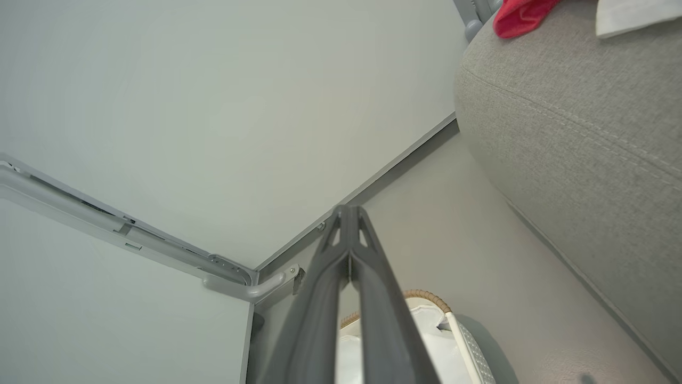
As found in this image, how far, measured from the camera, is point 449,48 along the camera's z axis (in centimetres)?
57.8

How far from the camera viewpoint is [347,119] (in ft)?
2.130

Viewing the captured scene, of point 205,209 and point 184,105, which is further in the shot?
point 205,209

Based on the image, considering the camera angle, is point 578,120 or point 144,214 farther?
point 144,214

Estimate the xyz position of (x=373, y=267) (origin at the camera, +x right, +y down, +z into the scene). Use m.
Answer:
(0.009, 0.022, 0.074)

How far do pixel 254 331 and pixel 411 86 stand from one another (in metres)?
0.888

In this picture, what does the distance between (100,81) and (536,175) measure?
0.766 meters

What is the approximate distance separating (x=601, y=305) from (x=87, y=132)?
101.6 cm

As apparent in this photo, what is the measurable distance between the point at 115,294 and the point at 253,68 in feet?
1.927

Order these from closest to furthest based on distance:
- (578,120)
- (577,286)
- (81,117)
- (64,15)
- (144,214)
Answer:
(578,120) → (577,286) → (64,15) → (81,117) → (144,214)

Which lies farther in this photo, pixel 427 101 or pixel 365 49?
pixel 427 101

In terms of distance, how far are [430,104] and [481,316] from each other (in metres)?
0.483

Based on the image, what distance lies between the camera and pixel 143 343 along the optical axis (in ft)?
1.807

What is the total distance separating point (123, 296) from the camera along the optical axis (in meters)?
0.575

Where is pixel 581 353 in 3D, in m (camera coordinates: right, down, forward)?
(0.329, 0.222, 0.338)

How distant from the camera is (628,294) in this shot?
0.200 meters

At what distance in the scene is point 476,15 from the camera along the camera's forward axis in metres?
0.543

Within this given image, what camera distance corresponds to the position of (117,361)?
1.634 feet

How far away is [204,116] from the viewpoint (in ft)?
1.959

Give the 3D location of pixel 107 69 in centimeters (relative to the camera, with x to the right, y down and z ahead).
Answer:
(-47.4, -24.9, 50.6)

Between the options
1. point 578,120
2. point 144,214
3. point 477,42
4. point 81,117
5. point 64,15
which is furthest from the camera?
point 144,214

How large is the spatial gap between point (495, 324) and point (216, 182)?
2.305ft

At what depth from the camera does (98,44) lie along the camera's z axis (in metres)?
0.477
